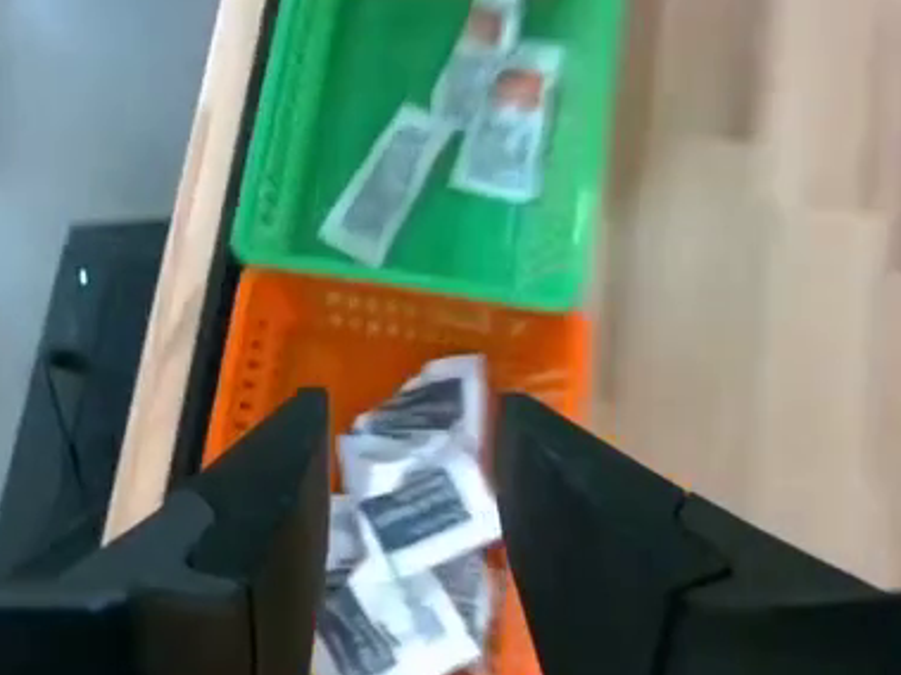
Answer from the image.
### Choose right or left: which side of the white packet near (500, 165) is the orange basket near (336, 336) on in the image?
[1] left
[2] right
1

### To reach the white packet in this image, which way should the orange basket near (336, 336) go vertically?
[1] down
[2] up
2

